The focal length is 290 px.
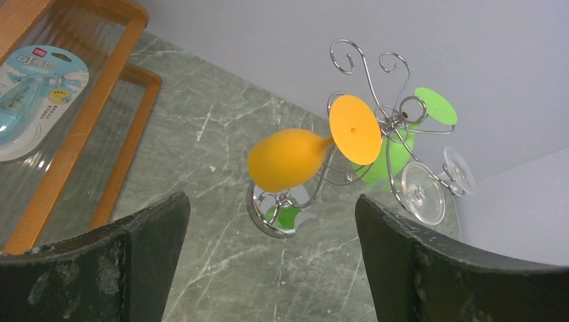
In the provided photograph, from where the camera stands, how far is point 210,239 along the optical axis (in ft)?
1.70

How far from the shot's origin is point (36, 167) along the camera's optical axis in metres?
0.31

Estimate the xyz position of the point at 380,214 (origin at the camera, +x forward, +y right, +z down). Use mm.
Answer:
(112, 37, 20)

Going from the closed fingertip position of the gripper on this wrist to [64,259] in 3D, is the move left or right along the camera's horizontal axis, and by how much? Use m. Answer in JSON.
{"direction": "left", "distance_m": 0.044}

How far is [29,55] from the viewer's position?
0.35m

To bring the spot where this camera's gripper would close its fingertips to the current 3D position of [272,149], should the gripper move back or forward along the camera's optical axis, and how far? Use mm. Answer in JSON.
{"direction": "forward", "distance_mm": 215}

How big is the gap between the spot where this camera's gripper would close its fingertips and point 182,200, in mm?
44

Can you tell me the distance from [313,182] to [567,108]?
620 mm

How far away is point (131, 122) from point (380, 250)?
0.55m

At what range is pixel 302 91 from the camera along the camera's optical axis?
0.75m

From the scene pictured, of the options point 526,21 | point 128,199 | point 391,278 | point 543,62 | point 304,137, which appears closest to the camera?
point 391,278

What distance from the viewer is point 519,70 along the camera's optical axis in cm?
61.0

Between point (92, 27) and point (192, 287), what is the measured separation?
423 millimetres

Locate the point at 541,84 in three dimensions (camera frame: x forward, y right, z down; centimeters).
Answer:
(63.0, 56.7, -17.3)

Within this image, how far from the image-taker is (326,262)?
24.08 inches

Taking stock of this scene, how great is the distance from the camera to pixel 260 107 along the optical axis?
0.71 metres

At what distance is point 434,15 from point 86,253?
2.147 ft

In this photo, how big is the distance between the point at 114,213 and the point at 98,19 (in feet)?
0.97

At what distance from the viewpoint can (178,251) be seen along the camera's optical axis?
135 millimetres

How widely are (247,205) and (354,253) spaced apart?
0.903 feet

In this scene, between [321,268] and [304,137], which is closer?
[304,137]

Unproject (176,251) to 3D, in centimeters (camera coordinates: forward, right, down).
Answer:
(13.1, -4.9, 4.0)

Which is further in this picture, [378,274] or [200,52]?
[200,52]

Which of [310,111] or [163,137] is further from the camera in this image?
[310,111]

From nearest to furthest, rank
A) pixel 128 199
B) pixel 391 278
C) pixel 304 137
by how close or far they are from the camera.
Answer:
pixel 391 278 → pixel 304 137 → pixel 128 199

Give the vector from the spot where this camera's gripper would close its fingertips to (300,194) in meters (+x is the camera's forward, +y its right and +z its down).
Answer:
(0.483, 0.042, 0.051)

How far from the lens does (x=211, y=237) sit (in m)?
0.52
